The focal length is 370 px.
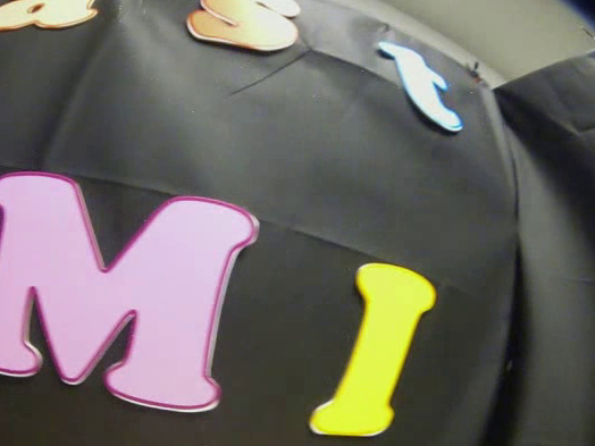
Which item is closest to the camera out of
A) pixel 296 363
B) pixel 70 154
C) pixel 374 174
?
pixel 70 154

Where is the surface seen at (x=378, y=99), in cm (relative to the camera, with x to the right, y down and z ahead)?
(17.6, -27.4, 66.5)

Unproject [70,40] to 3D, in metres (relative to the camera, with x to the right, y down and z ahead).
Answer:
(-0.336, -0.400, 0.481)

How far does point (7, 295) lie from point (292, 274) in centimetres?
39.0

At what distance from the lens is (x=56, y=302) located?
1.211 feet

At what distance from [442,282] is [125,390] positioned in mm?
560

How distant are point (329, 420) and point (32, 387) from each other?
453 millimetres

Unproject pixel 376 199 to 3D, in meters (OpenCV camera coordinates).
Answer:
(0.131, -0.048, 0.592)

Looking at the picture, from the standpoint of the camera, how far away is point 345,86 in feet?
2.11

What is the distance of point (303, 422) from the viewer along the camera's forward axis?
0.48 m

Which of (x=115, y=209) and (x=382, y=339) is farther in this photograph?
(x=382, y=339)

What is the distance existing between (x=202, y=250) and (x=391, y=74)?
1.955ft

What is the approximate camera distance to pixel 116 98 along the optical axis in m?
0.47

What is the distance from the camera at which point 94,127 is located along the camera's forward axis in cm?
44.5

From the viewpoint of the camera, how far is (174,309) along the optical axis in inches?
16.73

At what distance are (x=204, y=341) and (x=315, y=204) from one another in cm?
27.0

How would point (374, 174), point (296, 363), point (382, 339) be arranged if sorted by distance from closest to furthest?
point (296, 363) < point (382, 339) < point (374, 174)

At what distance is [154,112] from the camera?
48.5 centimetres

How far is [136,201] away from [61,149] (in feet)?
0.47

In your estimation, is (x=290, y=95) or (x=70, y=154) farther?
(x=290, y=95)

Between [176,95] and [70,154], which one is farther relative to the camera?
[176,95]

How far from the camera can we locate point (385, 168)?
0.62m

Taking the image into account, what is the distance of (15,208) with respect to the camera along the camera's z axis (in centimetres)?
37.2
